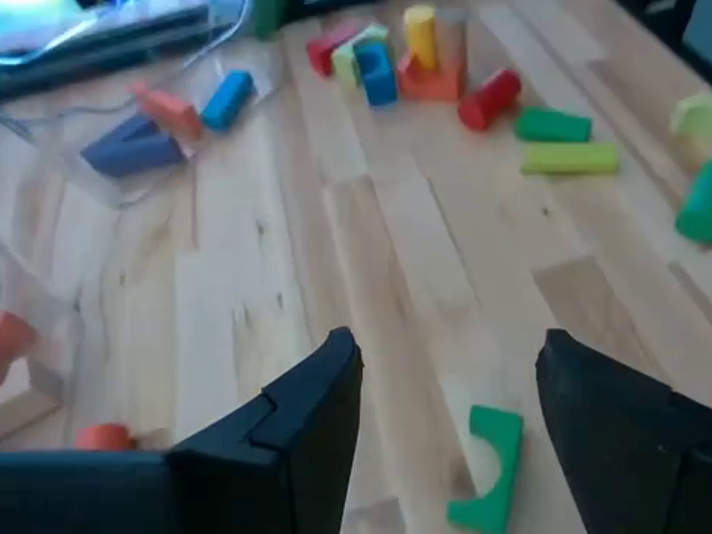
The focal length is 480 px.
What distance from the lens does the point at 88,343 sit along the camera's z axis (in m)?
0.384

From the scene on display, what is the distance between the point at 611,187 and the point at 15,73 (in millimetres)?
678

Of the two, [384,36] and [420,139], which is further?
[384,36]

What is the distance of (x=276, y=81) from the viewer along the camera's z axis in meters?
0.538

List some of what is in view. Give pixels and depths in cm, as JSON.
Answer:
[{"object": "green arch block", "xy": [509, 464], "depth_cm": 24.8}]

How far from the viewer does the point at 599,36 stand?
1.567ft

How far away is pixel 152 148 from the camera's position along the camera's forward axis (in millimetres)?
471

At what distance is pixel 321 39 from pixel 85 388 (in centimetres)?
39.7

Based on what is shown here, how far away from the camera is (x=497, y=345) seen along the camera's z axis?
0.312 m

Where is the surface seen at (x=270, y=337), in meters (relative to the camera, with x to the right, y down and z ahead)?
(-0.060, 0.051, 0.352)

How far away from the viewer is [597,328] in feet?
0.993

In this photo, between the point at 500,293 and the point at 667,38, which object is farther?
the point at 667,38

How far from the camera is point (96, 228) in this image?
1.502 ft

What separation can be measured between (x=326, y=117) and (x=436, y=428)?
327mm

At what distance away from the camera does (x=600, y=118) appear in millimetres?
410

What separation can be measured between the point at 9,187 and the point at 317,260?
355 mm

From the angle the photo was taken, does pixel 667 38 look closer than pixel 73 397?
No

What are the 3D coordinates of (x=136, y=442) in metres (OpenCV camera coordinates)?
(-0.142, 0.115, 0.327)
